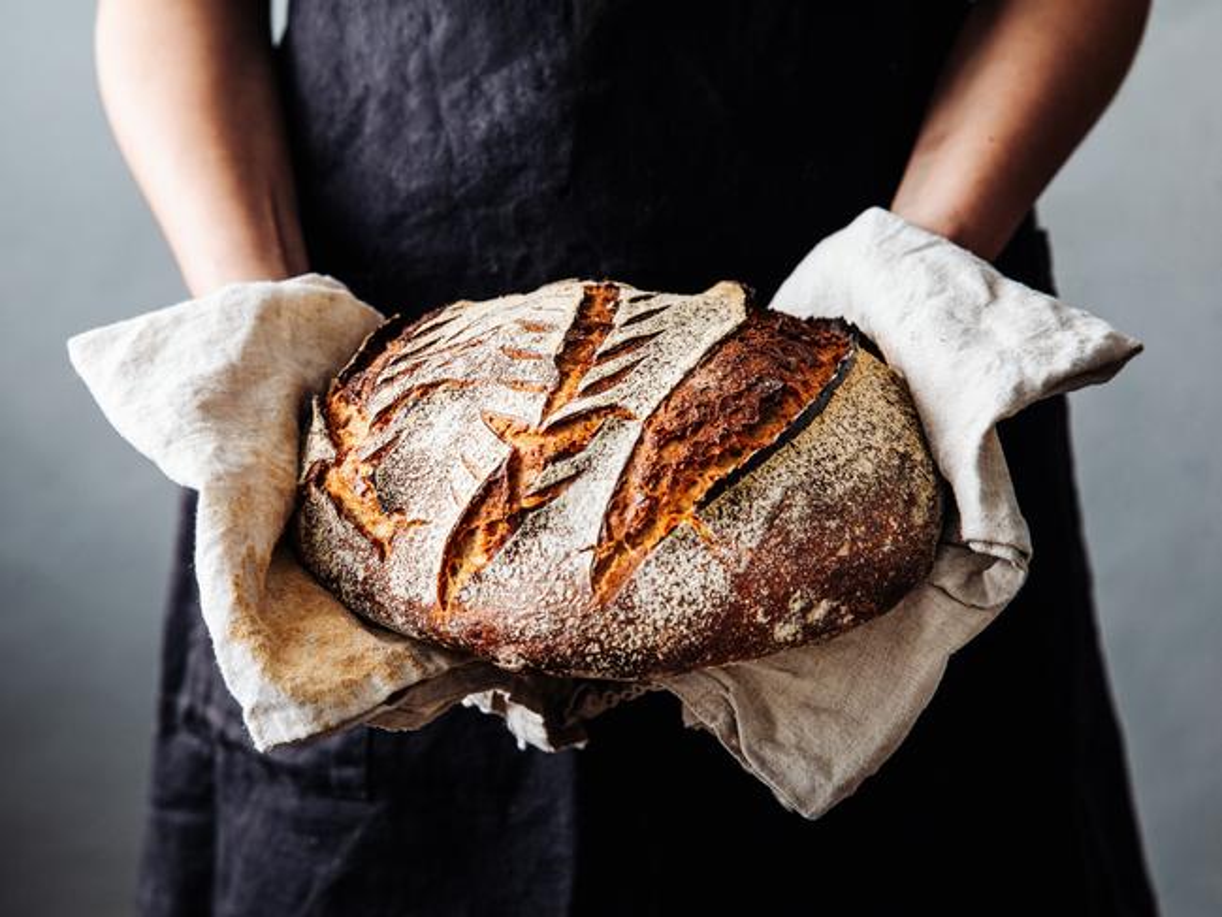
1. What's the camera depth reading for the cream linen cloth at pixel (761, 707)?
Around 93.0 cm.
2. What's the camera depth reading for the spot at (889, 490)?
Around 88.3 cm.
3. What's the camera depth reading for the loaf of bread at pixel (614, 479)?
Around 86.0 cm.
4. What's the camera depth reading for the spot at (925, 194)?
Around 106.9 cm.
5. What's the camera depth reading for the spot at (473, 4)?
Around 111.0 cm.
